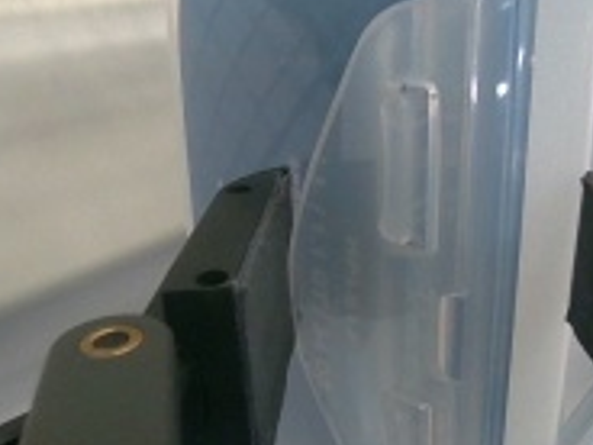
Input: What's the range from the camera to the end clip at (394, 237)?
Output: roughly 10.9 centimeters
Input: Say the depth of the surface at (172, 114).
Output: roughly 35.1 centimeters
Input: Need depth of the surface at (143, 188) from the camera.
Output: roughly 31.7 centimeters
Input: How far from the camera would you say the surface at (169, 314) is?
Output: roughly 7.9 centimeters
